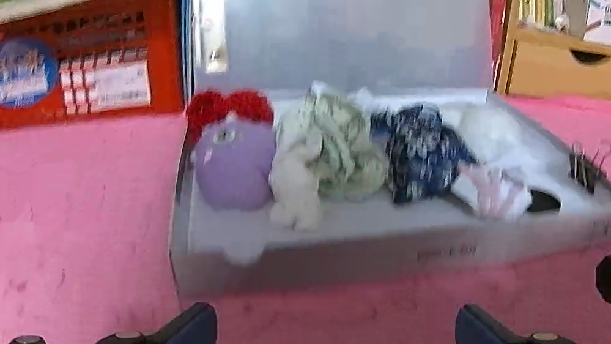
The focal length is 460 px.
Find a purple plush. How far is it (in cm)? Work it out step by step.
Location: (233, 152)
Edge pixels: (194, 161), (271, 165)
Apparent span = sqrt((271 - 194)^2 + (165 - 161)^2) = 77 px
Physical span ≈ 5.2 cm
Distance from the camera = focal length * physical span / apparent span = 460 * 5.2 / 77 = 31.1 cm
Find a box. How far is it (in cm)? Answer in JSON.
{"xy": [607, 9], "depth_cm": 48.3}
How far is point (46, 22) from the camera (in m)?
0.372
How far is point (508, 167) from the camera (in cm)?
36.3
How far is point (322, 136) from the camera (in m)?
0.306
